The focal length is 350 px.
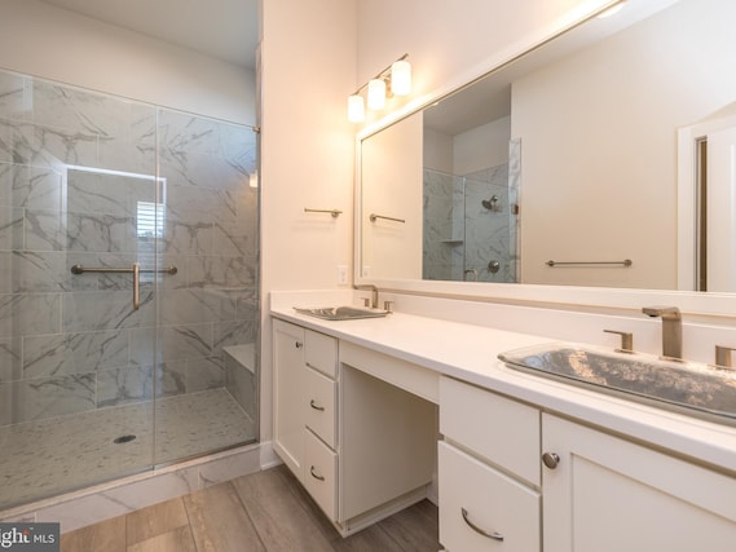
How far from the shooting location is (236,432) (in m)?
2.02

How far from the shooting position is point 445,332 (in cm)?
131

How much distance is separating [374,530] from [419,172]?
1.65 metres

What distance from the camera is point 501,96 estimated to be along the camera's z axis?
141 centimetres

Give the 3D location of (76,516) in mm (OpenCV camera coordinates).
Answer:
(-1181, 982, 1503)

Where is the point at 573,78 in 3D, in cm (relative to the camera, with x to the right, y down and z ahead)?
(71, -68, 118)

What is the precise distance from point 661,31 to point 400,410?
1.54m

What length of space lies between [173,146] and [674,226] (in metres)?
2.59

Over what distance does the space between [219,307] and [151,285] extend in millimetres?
436

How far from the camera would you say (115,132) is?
2.28 metres

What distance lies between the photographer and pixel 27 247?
2248mm

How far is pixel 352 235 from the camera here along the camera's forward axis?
227 cm

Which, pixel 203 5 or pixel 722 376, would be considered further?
pixel 203 5

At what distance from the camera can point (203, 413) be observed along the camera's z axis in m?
2.30

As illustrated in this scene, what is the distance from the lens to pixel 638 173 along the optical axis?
101 centimetres

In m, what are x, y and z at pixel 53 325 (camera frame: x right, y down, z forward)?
(-1.97, 0.31, 2.33)

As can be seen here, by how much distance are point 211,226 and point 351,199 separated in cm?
108

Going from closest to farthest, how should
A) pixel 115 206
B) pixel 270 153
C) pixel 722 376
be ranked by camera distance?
pixel 722 376 → pixel 270 153 → pixel 115 206

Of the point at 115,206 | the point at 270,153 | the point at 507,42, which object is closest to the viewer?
the point at 507,42

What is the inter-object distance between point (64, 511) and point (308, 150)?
78.7 inches

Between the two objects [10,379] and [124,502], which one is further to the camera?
[10,379]

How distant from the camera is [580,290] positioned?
1.12 metres

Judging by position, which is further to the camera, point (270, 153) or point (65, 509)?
point (270, 153)
